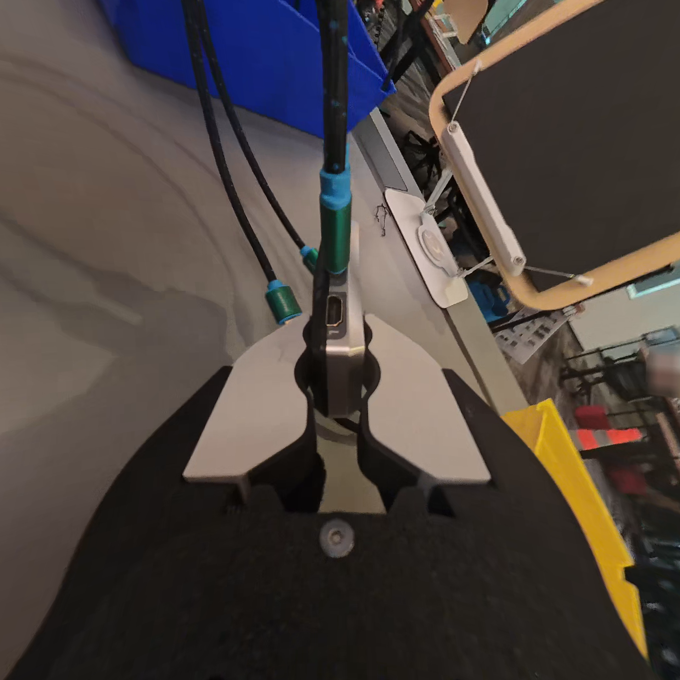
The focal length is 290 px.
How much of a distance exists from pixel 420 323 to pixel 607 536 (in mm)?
335

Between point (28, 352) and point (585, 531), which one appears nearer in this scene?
point (28, 352)

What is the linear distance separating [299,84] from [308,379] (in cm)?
35.5

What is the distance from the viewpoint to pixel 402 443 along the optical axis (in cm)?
7.0

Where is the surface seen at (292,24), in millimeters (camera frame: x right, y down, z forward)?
(-42, -275, 249)

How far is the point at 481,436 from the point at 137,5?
0.342 meters

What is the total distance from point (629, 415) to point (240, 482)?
600.5cm

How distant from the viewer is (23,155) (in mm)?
167

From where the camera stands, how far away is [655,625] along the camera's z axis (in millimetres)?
1793

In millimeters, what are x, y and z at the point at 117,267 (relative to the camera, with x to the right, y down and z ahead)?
(-140, -45, 179)

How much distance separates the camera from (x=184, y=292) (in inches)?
7.95

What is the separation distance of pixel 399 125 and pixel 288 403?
367.3 centimetres

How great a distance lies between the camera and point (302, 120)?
0.361 metres

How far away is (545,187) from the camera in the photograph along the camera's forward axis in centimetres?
35.4

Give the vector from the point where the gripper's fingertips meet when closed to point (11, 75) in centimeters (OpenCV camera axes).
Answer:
(-20.4, -15.4, 3.4)

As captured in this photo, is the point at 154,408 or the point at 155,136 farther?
the point at 155,136

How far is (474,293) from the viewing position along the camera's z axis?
200.4 centimetres

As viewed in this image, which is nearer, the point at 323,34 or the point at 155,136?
the point at 323,34

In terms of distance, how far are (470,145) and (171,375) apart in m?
0.431

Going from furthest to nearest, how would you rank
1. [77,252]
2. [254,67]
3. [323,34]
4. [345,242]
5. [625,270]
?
[625,270] → [254,67] → [77,252] → [345,242] → [323,34]

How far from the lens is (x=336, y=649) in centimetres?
3.8

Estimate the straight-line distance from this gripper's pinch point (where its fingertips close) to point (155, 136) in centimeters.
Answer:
23.1

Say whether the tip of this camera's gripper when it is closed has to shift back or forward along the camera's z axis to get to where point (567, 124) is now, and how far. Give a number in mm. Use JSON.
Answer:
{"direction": "forward", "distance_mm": 205}

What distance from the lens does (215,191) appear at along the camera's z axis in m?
0.251

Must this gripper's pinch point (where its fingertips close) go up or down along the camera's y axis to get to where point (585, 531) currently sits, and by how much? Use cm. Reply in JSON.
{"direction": "down", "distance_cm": 24.5}

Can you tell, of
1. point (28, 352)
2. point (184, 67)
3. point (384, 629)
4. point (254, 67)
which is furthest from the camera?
point (254, 67)

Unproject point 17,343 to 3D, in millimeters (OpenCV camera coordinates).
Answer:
(-157, 1, 139)
